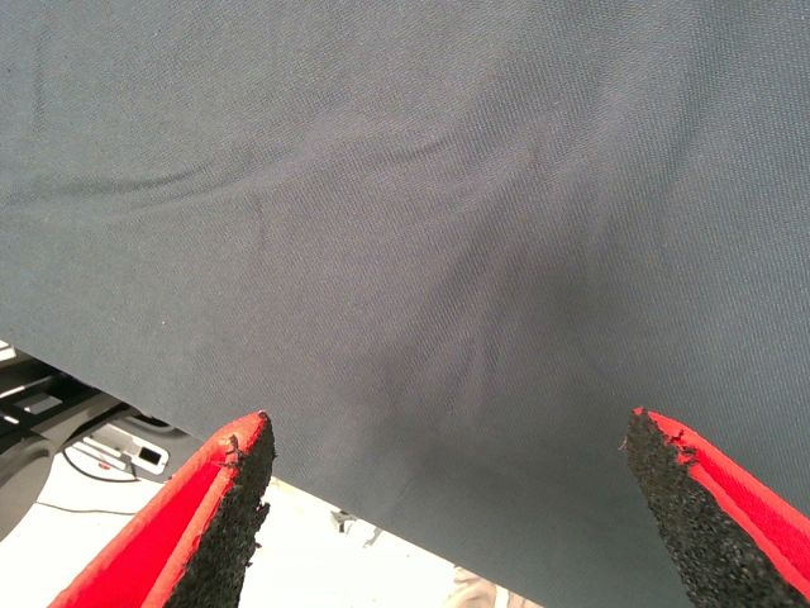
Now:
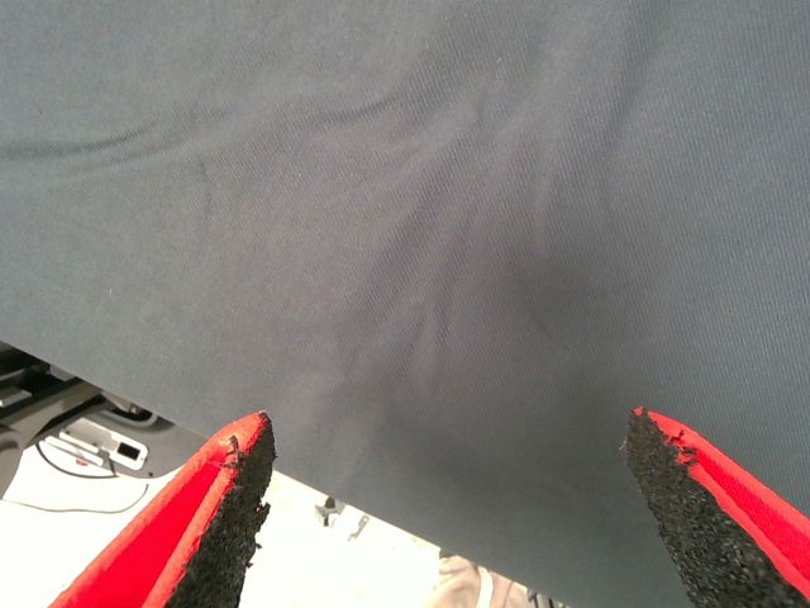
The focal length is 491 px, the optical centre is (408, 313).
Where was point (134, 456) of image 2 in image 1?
[155, 461]
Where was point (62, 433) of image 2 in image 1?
[87, 438]
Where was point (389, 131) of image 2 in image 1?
[444, 171]
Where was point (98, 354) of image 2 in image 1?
[148, 382]
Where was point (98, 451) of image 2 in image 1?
[120, 455]
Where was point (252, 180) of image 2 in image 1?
[306, 217]
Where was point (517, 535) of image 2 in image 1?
[558, 566]
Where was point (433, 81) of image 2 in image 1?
[490, 123]
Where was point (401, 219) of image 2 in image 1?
[454, 257]
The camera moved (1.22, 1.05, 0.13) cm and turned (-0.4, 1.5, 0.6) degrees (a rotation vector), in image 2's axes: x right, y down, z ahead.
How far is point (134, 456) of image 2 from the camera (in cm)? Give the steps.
In image 1: (155, 461)
Lens distortion: small
Corrected for the turn = (155, 461) rotated by (0.4, -1.5, -0.6) degrees = (141, 462)
Shift in x = 141 − 134 = 7 px, too small to triangulate
Estimated depth ≈ 91.5 cm
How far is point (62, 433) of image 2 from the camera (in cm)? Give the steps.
In image 1: (87, 438)
Lens distortion: small
Corrected for the turn = (87, 438) rotated by (0.4, -1.5, -0.6) degrees = (70, 440)
Shift in x = 70 − 62 = 8 px, too small to triangulate
Estimated depth ≈ 84.9 cm
